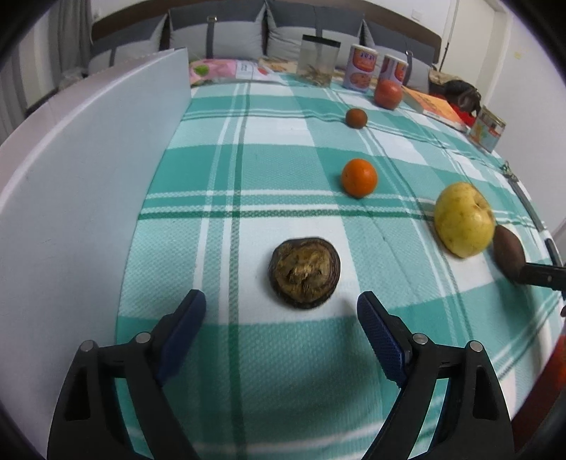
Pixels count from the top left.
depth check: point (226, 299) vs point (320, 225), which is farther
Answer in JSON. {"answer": "point (320, 225)"}
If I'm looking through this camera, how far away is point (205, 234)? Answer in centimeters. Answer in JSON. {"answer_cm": 14.4}
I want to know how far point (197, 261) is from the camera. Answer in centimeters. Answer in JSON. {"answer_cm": 13.2}
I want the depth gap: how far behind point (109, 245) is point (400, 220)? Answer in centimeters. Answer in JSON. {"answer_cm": 6.5}
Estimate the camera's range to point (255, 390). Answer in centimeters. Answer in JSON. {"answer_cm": 9.1}
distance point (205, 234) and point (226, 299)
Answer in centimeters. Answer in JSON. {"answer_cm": 4.9}
